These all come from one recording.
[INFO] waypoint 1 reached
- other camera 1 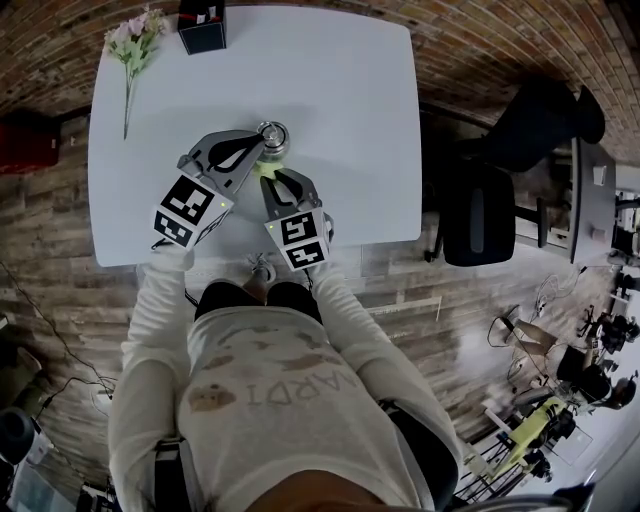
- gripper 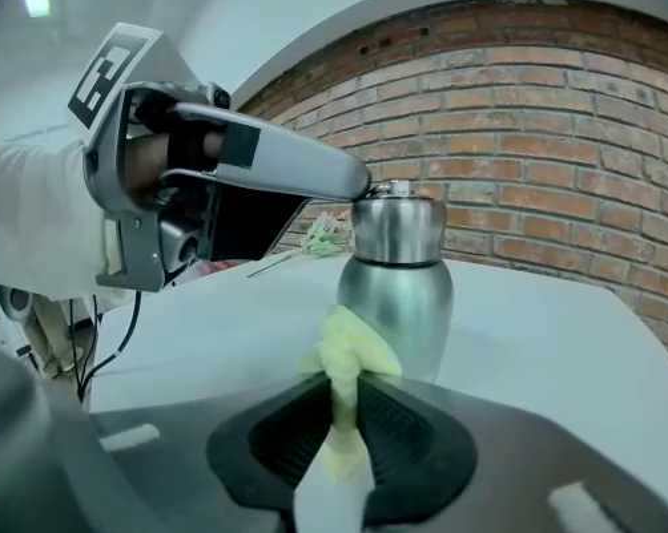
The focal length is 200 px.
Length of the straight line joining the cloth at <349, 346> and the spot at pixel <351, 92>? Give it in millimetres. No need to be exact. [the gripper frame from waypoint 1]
It comes to 743 millimeters.

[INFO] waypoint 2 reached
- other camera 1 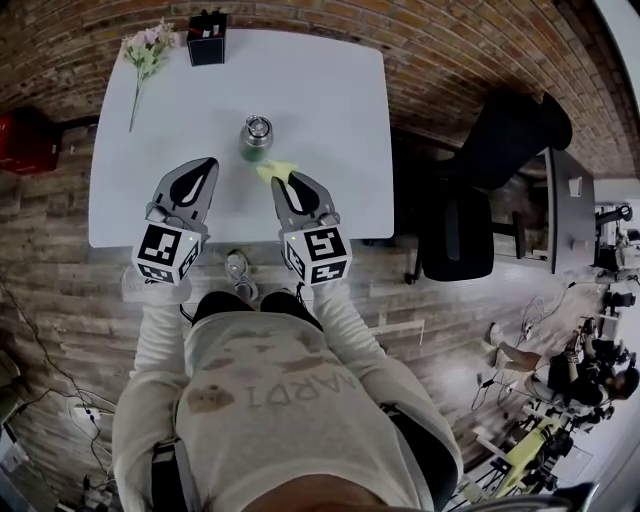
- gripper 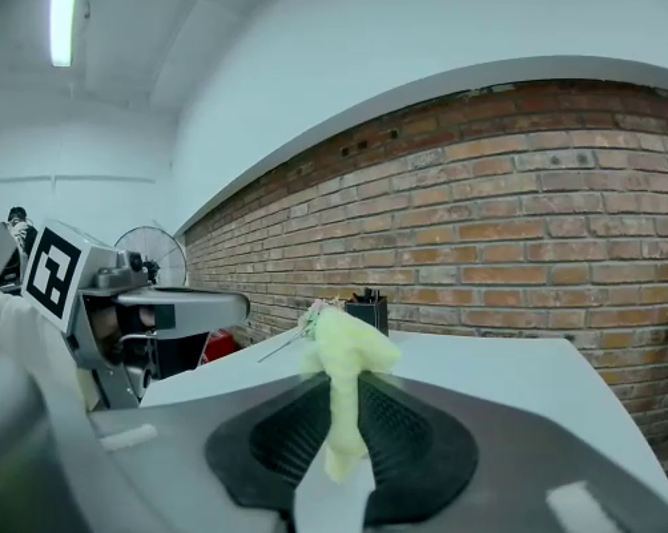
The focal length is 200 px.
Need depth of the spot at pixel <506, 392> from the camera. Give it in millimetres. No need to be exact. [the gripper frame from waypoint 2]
Somewhere near 237 millimeters.

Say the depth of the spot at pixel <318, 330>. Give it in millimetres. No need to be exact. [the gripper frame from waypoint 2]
About 113 millimeters.

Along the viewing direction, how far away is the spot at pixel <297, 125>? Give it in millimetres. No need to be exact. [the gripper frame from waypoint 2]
Somewhere near 671 millimeters.

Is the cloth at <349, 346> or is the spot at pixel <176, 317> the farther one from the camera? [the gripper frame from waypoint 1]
The spot at pixel <176, 317> is the more distant one.

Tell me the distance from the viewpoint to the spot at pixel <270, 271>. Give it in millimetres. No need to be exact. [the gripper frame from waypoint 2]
Depth: 1056 millimeters.

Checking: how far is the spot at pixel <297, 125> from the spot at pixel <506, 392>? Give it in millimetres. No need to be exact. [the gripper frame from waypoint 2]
Somewhere around 959 millimeters.

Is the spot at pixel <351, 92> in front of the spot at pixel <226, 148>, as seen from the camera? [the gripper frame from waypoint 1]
nope

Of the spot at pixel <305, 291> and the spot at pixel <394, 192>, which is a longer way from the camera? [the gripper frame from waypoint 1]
the spot at pixel <305, 291>

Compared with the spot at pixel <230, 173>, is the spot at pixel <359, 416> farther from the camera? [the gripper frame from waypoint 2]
nope

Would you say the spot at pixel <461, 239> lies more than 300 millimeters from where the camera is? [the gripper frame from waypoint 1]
yep

